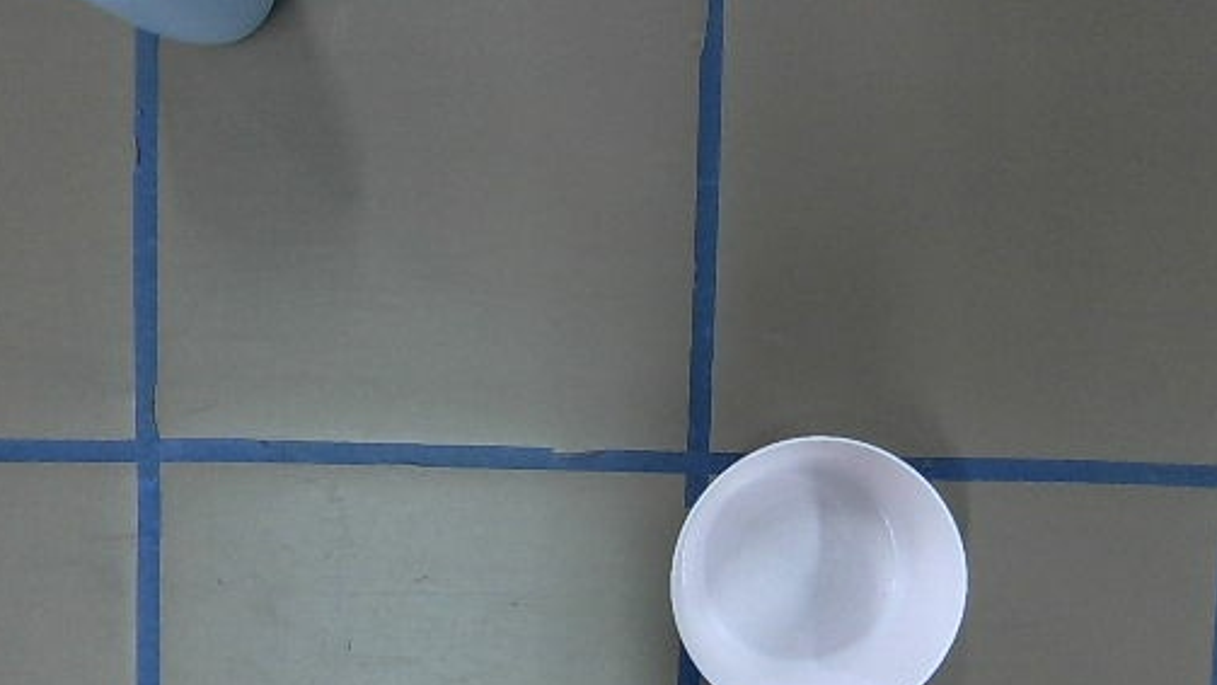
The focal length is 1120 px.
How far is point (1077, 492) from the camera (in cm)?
49.8
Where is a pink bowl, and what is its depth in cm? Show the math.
Position in the image: (816, 582)
Edge pixels: (685, 649), (951, 516)
Size in pixels = √((951 − 685)² + (649 − 516)²) = 297 px
Real size ≈ 12.2 cm
Depth = focal length × real size ÷ size in pixels = 1120 × 12.2 ÷ 297 = 46.0 cm
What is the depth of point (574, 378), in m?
0.492
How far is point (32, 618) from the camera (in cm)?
49.7
